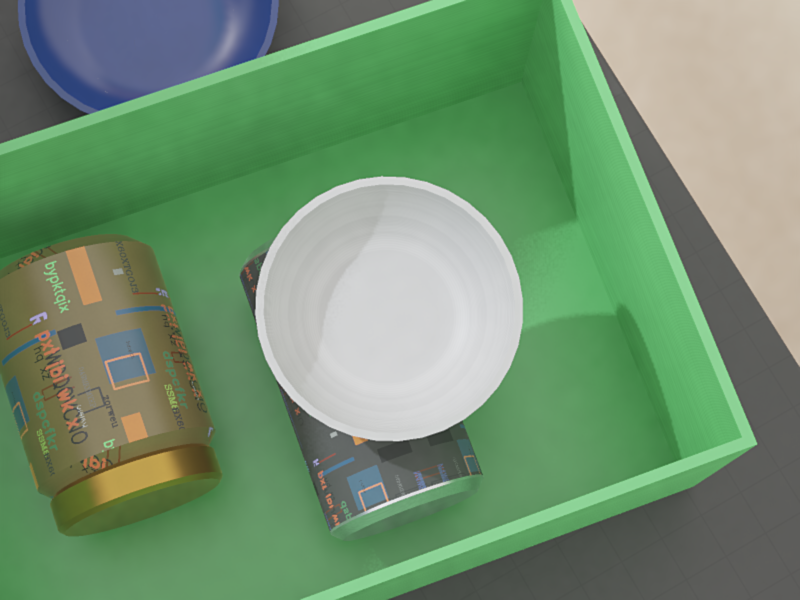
Prompt: between the spot at pixel (390, 577) and the spot at pixel (532, 235) which is further from camera
Format: JSON
Response: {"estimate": "spot at pixel (532, 235)"}

Prompt: Where along the depth axis is the jar at (103, 384), counting from the camera? Answer in mm. A rough figure will do. Format: JSON
Response: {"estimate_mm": 650}

Prompt: What is the Euclidean distance between the spot at pixel (798, 580) and the spot at pixel (390, 577)? Answer in mm. A rough figure will do. Format: JSON
Response: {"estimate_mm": 213}

Prompt: How much distance separates the camera from the bowl at (389, 308)? Answer in mm. A rough figure will do. Format: JSON
Response: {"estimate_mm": 662}

Prompt: What's the depth to the spot at pixel (77, 75)? Answer in mm. A rough figure will do. Format: JSON
Response: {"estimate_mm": 750}

